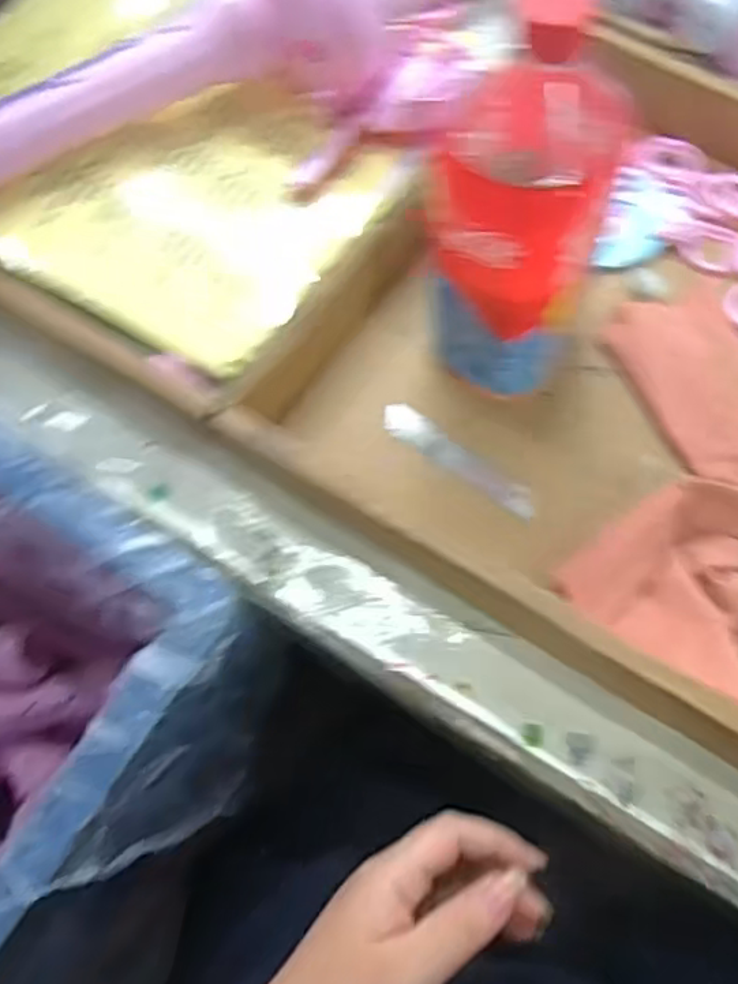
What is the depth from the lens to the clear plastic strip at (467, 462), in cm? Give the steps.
Edges: (383, 407), (535, 511)
True span parallel to the image plane ≈ 10.4 cm
Span in pixels = √((535 - 383)² + (511 - 407)²) = 184 px
Focal length ≈ 810 px
Distance from the camera = focal length · true span / span in pixels = 810 · 10.4 / 184 = 45.8 cm
